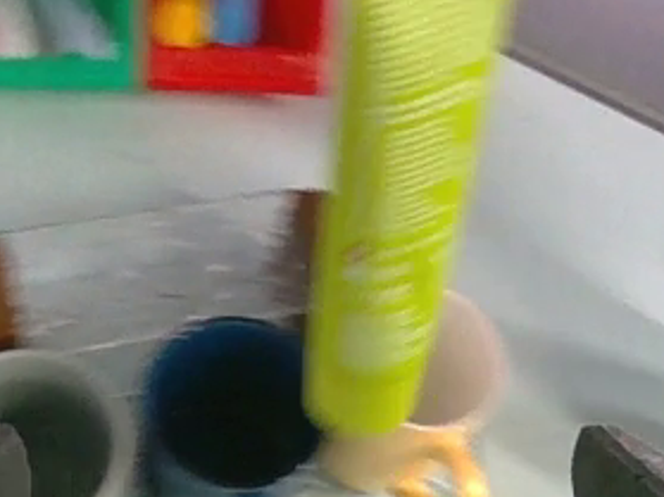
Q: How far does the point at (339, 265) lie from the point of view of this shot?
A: It's about 21.8cm away.
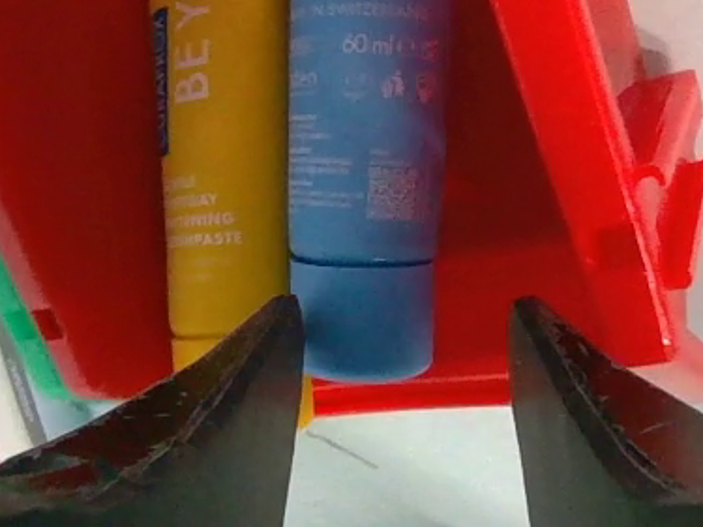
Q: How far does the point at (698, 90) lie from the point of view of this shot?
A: It's about 15.0cm away.
